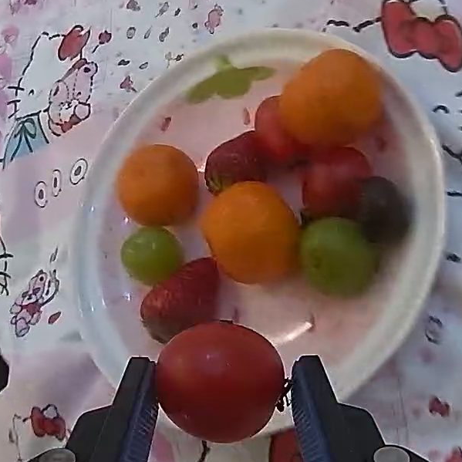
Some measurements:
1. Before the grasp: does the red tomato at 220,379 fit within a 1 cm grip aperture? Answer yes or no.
No
